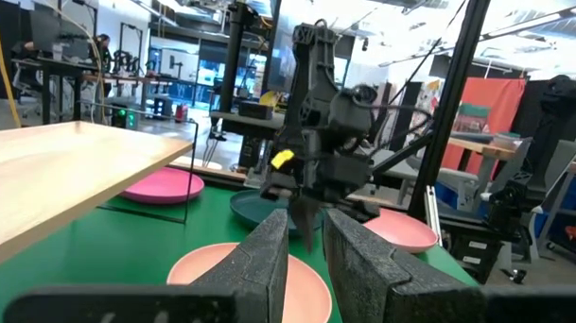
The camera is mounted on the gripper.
- Gripper needs to face the pink plate seen at (307, 299). What's the shift across and up/down, in cm? Reply in plain English.
- Move 2.8 cm to the right and 23.1 cm down to align with the pink plate seen at (307, 299).
